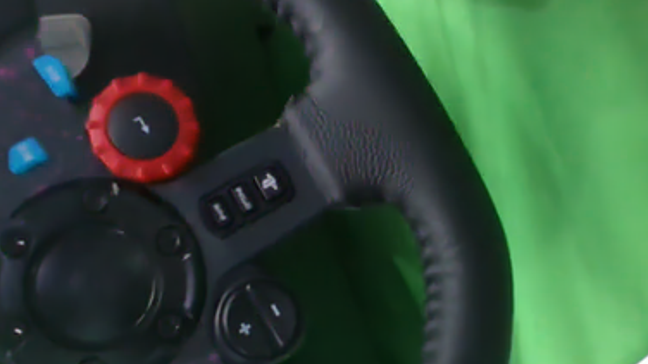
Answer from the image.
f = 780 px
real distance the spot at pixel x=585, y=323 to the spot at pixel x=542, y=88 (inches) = 3.9
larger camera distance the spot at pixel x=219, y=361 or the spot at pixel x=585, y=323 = spot at pixel x=585, y=323
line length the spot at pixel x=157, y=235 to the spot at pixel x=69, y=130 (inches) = 1.7
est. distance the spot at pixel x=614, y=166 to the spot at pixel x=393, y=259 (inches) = 4.5
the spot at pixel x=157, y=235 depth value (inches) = 9.6
